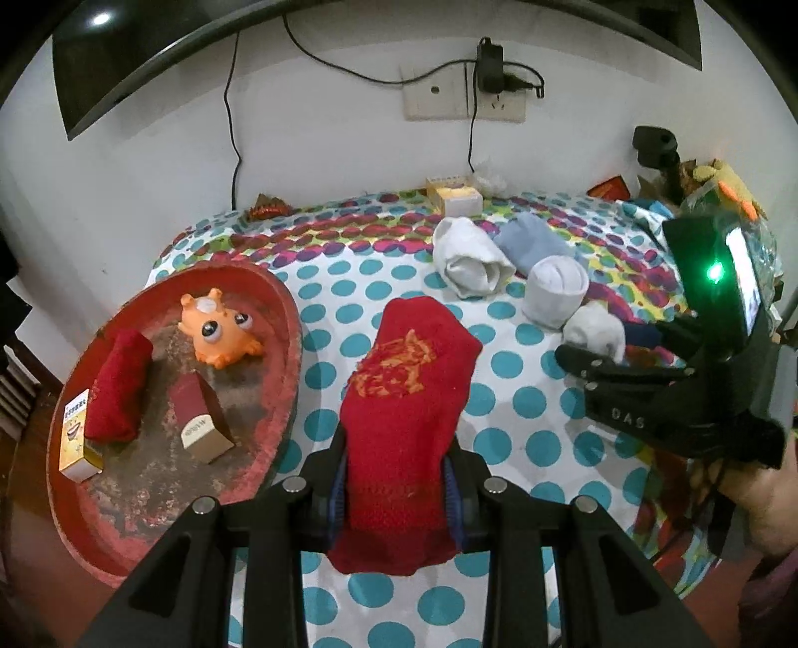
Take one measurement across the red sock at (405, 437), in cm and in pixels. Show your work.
Physical size ≈ 3.4 cm
Opposite edges: (345, 429), (450, 443)
Size in the image = √((450 - 345)² + (443 - 429)²) = 106 px
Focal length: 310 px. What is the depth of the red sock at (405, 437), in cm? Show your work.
Depth = focal length × physical size / size in the image = 310 × 3.4 / 106 = 9.9 cm
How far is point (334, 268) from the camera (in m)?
0.30
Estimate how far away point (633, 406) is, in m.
0.11
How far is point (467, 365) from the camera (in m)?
0.10
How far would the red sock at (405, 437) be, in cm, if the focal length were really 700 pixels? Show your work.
Depth = focal length × physical size / size in the image = 700 × 3.4 / 106 = 22.5 cm
